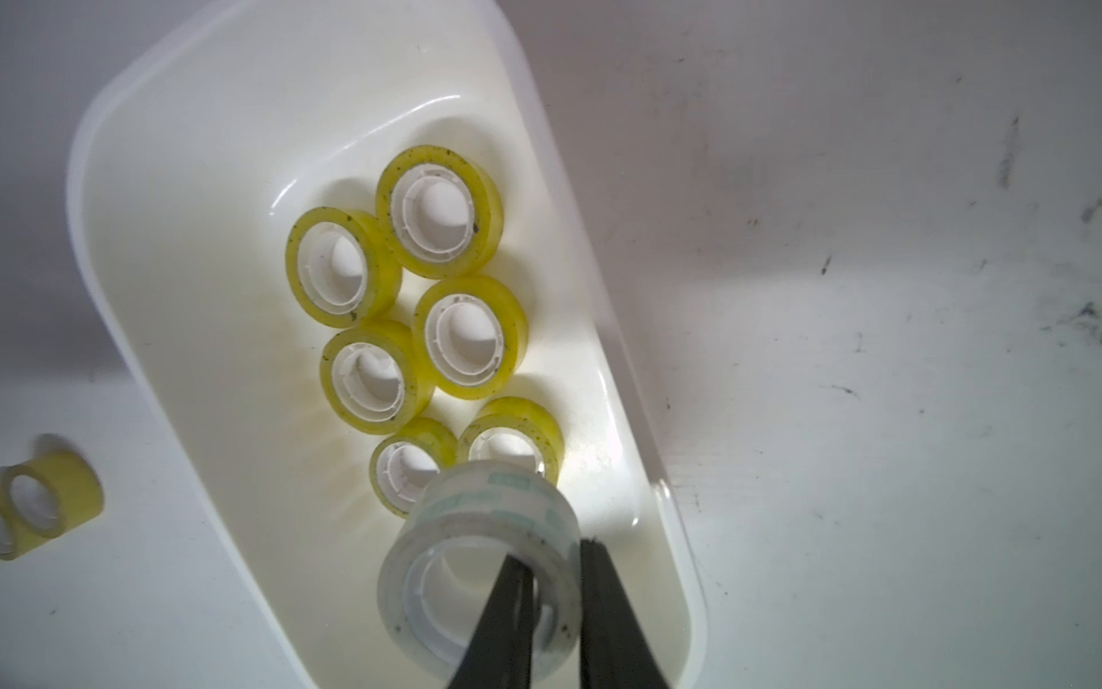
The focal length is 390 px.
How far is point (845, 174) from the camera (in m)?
0.14
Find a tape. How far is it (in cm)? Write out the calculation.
Location: (488, 513)
Endpoints: (381, 569), (579, 570)
Span in the image = sqrt((579 - 381)**2 + (570 - 569)**2) = 198 px
True span ~ 4.3 cm
Distance = focal length * true span / span in the image = 390 * 4.3 / 198 = 8.5 cm
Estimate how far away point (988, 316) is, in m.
0.15
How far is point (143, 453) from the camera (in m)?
0.24
